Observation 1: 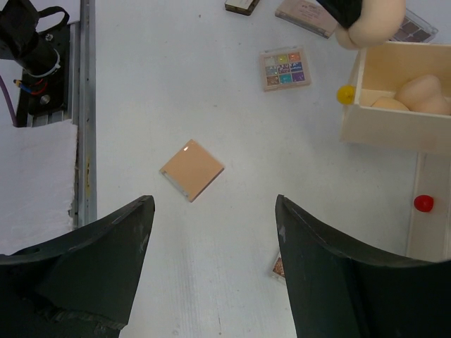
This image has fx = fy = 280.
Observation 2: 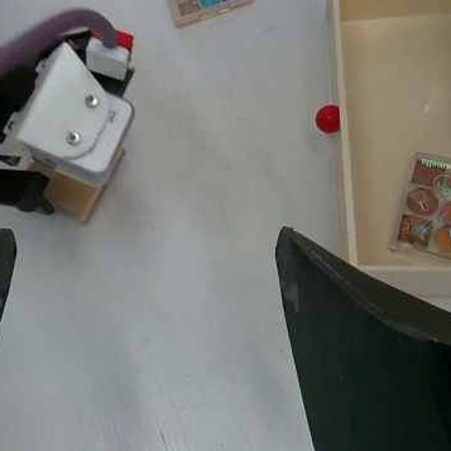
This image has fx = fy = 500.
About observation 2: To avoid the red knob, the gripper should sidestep left.
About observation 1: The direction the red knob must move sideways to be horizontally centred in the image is left.
